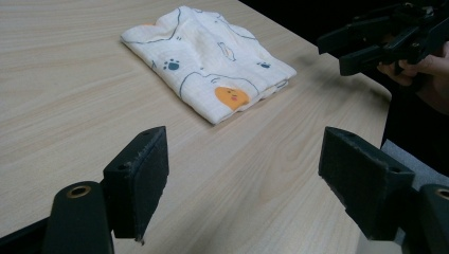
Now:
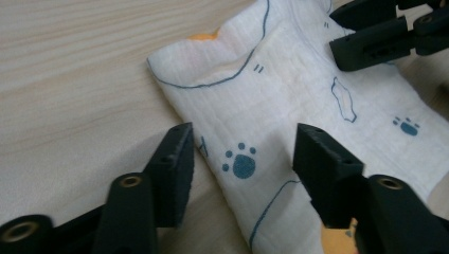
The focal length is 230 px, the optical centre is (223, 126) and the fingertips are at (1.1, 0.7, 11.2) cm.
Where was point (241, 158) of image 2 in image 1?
[172, 63]
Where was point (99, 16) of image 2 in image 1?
[90, 22]
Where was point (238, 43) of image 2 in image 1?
[166, 26]
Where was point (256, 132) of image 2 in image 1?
[179, 56]
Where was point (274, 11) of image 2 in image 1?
[183, 13]
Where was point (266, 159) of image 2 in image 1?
[184, 64]
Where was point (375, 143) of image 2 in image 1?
[247, 69]
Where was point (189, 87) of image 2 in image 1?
[144, 42]
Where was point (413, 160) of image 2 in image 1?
[266, 75]
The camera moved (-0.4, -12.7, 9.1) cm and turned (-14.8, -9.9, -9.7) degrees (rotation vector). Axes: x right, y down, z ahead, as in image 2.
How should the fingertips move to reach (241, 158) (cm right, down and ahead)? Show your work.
Match in image 1: (172, 63)
Lens distortion: small
Corrected for the turn = (172, 63) rotated by (14.8, 9.9, 9.7) degrees = (227, -11)
Disparity in y = -11 - 158 = -169 px
Pixels from centre = -11 - 126 = -137 px
Depth = (focal length × move down - pixels from centre × move ahead) / disparity = (230 × (-12.7) - (-137) × 9.1) / (-169) = (-2921 - (-1246.7)) / (-169) = -1674.3 / (-169) = 9.9 cm
Right of the camera = (x - centre x) × depth / focal length = (241 - 223) × 9.9 / 230 = 0.8 cm
Down from the camera = (y - centre y) × depth / focal length = (158 - 126) × 9.9 / 230 = 1.4 cm
Offset = (right, down, depth) - fingertips = (0.8, 1.4, 9.9) - (1.1, 0.7, 11.2) = (-0.3, 0.7, -1.3) cm
Between the fingers? yes
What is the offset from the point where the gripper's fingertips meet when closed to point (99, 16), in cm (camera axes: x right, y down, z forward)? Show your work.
Match in image 1: (90, 22)
Lens distortion: small
Corrected for the turn = (90, 22) rotated by (14.8, 9.9, 9.7) degrees = (146, -69)
Disparity in y = -69 - 16 = -85 px
Pixels from centre = -69 - 126 = -195 px
Depth = (focal length × move down - pixels from centre × move ahead) / disparity = (230 × (-12.7) - (-195) × 9.1) / (-85) = (-2921 - (-1774.5)) / (-85) = -1146.5 / (-85) = 13.5 cm
Right of the camera = (x - centre x) × depth / focal length = (99 - 223) × 13.5 / 230 = -7.3 cm
Down from the camera = (y - centre y) × depth / focal length = (16 - 126) × 13.5 / 230 = -6.5 cm
Offset = (right, down, depth) - fingertips = (-7.3, -6.5, 13.5) - (1.1, 0.7, 11.2) = (-8.4, -7.2, 2.3) cm
Between the fingers? no
